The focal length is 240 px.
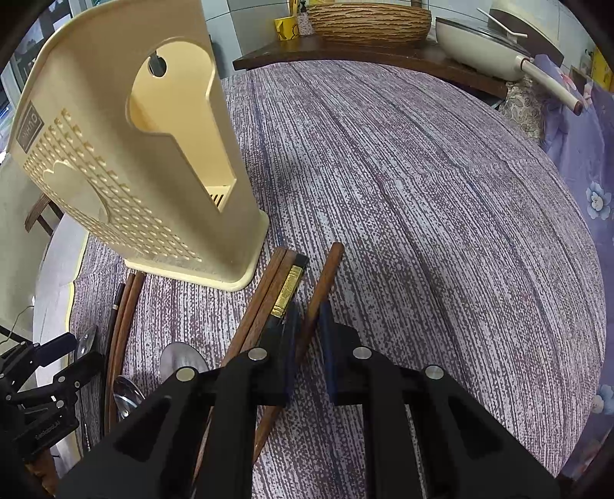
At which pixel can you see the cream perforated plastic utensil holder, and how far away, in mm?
[127, 165], 54 mm

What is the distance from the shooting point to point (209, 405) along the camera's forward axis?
0.06 metres

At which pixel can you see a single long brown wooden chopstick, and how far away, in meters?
(321, 282), 0.134 meters

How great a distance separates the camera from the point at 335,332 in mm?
89

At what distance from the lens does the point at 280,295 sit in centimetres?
13.1

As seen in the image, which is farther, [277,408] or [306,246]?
[306,246]

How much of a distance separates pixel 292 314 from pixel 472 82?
64.2 cm

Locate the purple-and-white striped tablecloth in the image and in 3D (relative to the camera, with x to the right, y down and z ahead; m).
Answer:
(441, 215), at (0.098, -0.024, 0.151)

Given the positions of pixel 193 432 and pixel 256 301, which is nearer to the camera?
pixel 193 432

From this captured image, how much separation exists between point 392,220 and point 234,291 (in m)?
0.12

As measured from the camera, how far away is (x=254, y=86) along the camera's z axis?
32.5 cm

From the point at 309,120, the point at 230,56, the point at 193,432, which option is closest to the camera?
the point at 193,432

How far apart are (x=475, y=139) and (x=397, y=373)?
10.45 inches

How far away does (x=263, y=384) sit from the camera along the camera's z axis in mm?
64

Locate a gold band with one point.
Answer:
[288, 290]

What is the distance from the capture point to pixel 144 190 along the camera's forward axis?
0.213 feet

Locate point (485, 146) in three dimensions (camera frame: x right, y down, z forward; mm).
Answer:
(199, -114, 189)

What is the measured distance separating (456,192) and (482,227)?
37 millimetres

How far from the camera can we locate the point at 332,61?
1.199ft

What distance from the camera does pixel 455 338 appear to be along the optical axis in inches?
4.25

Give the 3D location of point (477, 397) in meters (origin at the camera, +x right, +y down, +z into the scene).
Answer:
(0.096, 0.084, 0.086)
